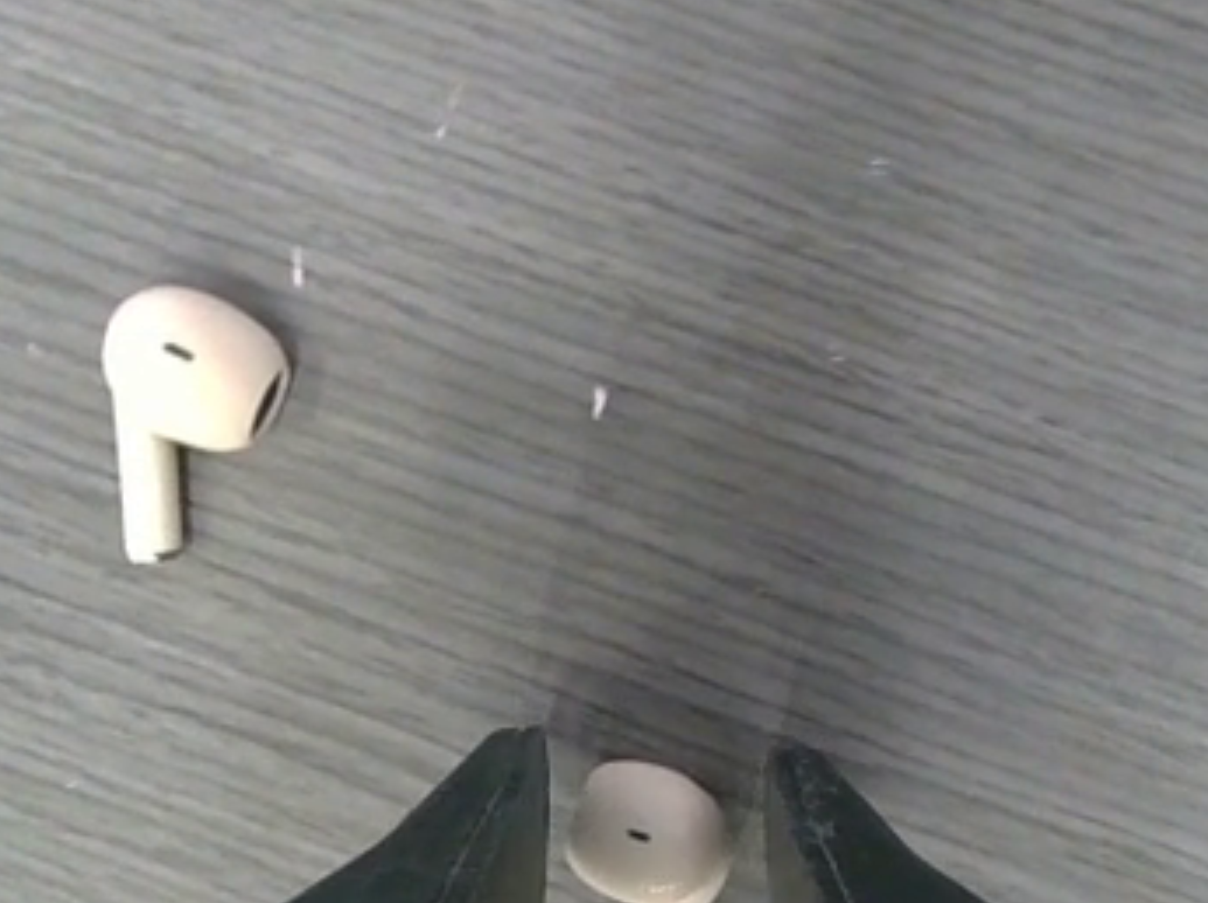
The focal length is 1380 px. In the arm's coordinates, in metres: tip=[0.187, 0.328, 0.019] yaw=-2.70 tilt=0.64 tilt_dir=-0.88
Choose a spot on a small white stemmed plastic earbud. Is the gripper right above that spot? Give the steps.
Small white stemmed plastic earbud: at (649, 848)
Where the gripper would land: (648, 786)
Gap right in the picture ≈ 0.001 m
Gap up in the picture ≈ -0.007 m
Picture right, in the arm's axes = (cos(yaw), sin(yaw)) = (cos(-2.70), sin(-2.70)) = (-0.904, -0.427)
Picture up, in the arm's axes = (-sin(yaw), cos(yaw)) = (0.427, -0.904)
Move = gap right · picture right + gap up · picture up = 0.001 · (-0.904, -0.427) + (-0.007) · (0.427, -0.904) = (-0.004, 0.006) m
Goal = tip + move = (0.187, 0.328) + (-0.004, 0.006) = (0.183, 0.334) m
Distance to move = √((-0.004)² + 0.006²) = 0.007 m
Lined up (within 0.02 m)? 0.007 < 0.02, so yes
